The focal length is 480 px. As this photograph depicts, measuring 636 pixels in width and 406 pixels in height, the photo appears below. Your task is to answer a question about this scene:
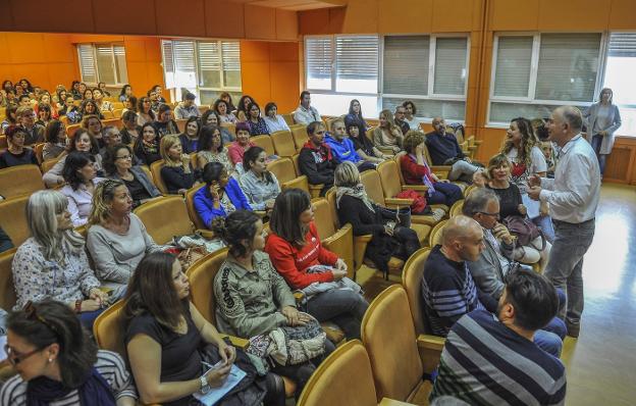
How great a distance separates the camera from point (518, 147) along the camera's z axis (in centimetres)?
478

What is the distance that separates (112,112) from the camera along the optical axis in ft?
32.1

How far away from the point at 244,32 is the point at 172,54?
531cm

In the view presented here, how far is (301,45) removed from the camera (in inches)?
411

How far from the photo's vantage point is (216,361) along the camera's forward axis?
219 cm

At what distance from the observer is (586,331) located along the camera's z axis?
11.9 ft

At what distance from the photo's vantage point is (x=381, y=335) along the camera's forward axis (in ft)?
7.16

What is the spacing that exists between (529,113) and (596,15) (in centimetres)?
179

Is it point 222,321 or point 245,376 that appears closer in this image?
point 245,376

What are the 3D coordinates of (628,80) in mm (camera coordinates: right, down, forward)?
(5012, -1984, 7695)

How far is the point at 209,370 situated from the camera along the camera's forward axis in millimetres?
2066

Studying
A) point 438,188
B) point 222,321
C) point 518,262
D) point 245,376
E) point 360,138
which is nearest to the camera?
point 245,376

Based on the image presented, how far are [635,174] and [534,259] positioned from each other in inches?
219

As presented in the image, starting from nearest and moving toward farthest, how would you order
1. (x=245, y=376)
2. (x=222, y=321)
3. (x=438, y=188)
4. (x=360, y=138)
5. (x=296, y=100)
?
(x=245, y=376)
(x=222, y=321)
(x=438, y=188)
(x=360, y=138)
(x=296, y=100)

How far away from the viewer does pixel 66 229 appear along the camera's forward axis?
2693 millimetres

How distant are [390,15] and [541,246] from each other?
6.62 m

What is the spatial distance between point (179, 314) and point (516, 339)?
1374mm

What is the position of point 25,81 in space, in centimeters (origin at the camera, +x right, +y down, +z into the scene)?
(-761, -318, 1242)

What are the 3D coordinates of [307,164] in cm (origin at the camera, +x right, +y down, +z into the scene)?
(-12, -43, 539)

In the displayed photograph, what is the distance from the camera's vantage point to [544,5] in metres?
7.80

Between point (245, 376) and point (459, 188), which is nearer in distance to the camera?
point (245, 376)

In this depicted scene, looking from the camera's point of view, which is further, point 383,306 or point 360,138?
point 360,138

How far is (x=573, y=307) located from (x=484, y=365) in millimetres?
2179
